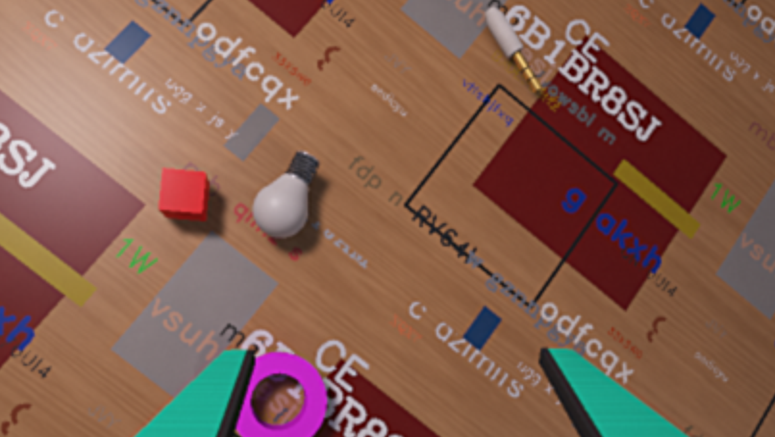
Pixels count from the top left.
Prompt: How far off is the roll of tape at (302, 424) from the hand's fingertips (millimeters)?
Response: Approx. 184 mm

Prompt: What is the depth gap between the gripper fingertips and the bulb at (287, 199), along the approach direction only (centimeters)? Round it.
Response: Approx. 18 cm

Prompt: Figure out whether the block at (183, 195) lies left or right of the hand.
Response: Left

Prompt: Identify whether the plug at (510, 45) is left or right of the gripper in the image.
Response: Right

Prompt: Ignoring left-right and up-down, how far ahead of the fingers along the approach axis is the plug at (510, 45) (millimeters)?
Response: Approx. 274 mm

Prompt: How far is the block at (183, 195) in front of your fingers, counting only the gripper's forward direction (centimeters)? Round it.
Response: Approx. 18 cm

